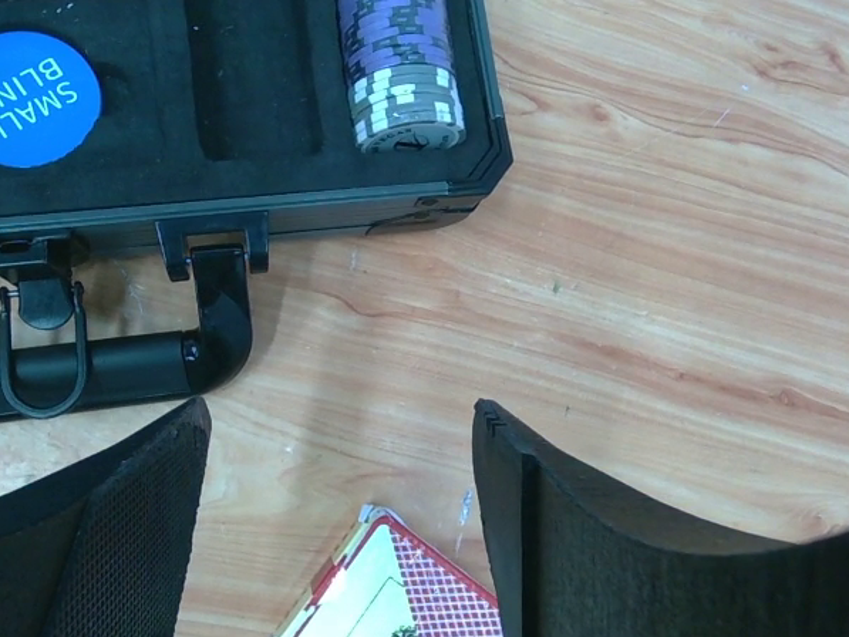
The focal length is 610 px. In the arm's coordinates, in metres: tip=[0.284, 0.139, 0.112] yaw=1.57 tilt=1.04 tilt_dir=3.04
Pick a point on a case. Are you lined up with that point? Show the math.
Case: at (219, 164)
Spot straight below the gripper: (311, 427)
Offset right in the image: about -0.036 m
Offset up in the image: about 0.085 m
Image right, in the arm's axes = (cos(yaw), sin(yaw)) = (cos(1.57), sin(1.57)) = (0.001, 1.000)
Image up, in the arm's axes = (-sin(yaw), cos(yaw)) = (-1.000, 0.001)
Move = offset right * image right + offset up * image up = -0.036 * (0.001, 1.000) + 0.085 * (-1.000, 0.001) = (-0.085, -0.036) m
New position = tip + move = (0.284, 0.139) + (-0.085, -0.036) = (0.199, 0.103) m
Distance to move = sqrt((-0.085)^2 + (-0.036)^2) = 0.092 m
Lined up (within 0.02 m)? 0.092 >= 0.02, so no
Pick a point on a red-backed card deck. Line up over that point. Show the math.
Red-backed card deck: at (391, 622)
Spot straight below the gripper: (311, 427)
Offset right in the image: about 0.029 m
Offset up in the image: about -0.070 m
Image right, in the arm's axes = (cos(yaw), sin(yaw)) = (cos(1.57), sin(1.57)) = (0.001, 1.000)
Image up, in the arm's axes = (-sin(yaw), cos(yaw)) = (-1.000, 0.001)
Move = offset right * image right + offset up * image up = 0.029 * (0.001, 1.000) + (-0.070) * (-1.000, 0.001) = (0.070, 0.029) m
New position = tip + move = (0.284, 0.139) + (0.070, 0.029) = (0.354, 0.168) m
Distance to move = sqrt(0.070^2 + 0.029^2) = 0.076 m
Lined up before the move (within 0.02 m)? 0.076 >= 0.02, so no
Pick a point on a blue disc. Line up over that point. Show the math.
Blue disc: at (23, 86)
Spot straight below the gripper: (311, 427)
Offset right in the image: about -0.104 m
Offset up in the image: about 0.115 m
Image right, in the arm's axes = (cos(yaw), sin(yaw)) = (cos(1.57), sin(1.57)) = (0.001, 1.000)
Image up, in the arm's axes = (-sin(yaw), cos(yaw)) = (-1.000, 0.001)
Move = offset right * image right + offset up * image up = -0.104 * (0.001, 1.000) + 0.115 * (-1.000, 0.001) = (-0.115, -0.104) m
New position = tip + move = (0.284, 0.139) + (-0.115, -0.104) = (0.169, 0.035) m
Distance to move = sqrt((-0.115)^2 + (-0.104)^2) = 0.155 m
Lined up before the move (within 0.02 m)? 0.155 >= 0.02, so no
